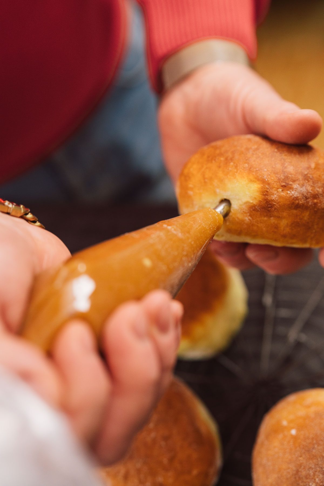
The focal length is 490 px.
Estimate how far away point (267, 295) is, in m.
0.399
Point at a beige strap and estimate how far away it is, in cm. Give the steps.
Pixel: (199, 58)
Edges: (162, 71), (239, 46)
Size in the image = sqrt((239 - 162)^2 + (71 - 46)^2) = 81 px
Physical size ≈ 5.8 cm
Depth = focal length * physical size / size in the image = 490 * 5.8 / 81 = 35.1 cm
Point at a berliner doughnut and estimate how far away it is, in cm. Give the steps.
Pixel: (211, 308)
Edges: (200, 358), (221, 263)
Size in the image = sqrt((221 - 200)^2 + (358 - 263)^2) = 97 px
Physical size ≈ 7.2 cm
Depth = focal length * physical size / size in the image = 490 * 7.2 / 97 = 36.4 cm
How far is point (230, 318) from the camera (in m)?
0.366
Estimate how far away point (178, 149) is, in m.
0.371
